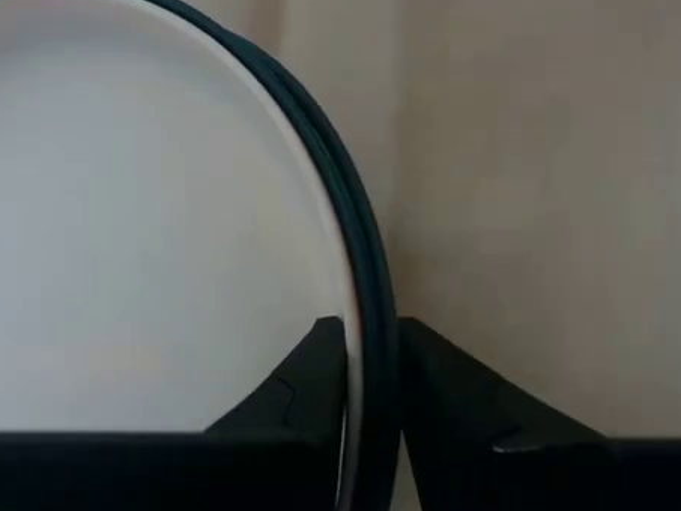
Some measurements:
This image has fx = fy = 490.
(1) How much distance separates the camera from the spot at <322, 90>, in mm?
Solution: 179 mm from the camera.
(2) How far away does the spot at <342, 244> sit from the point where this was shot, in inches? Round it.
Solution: Approximately 4 in.
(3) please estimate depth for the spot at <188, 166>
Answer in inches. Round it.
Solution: Looks like 5 in.
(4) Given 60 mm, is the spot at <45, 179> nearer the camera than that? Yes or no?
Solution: No
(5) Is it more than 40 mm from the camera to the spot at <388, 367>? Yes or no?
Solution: Yes
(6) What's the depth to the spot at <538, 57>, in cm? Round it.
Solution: Estimated at 16 cm.
